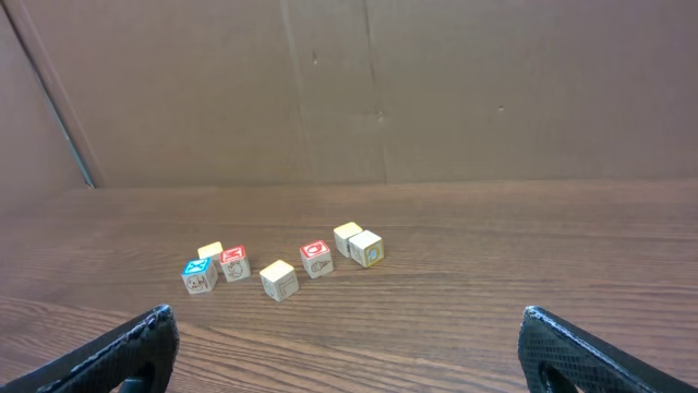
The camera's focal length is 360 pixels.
Operator: Counting the whitish block near 366,241 and the numeral cube near 233,257, how many lie further right in the image than the numeral cube near 233,257: none or one?
Robot: One
Operator: As a shutter curtain closes across the frame starting from the right, which is hidden last, the numeral cube near 233,257 or the whitish block near 366,241?
Robot: The numeral cube
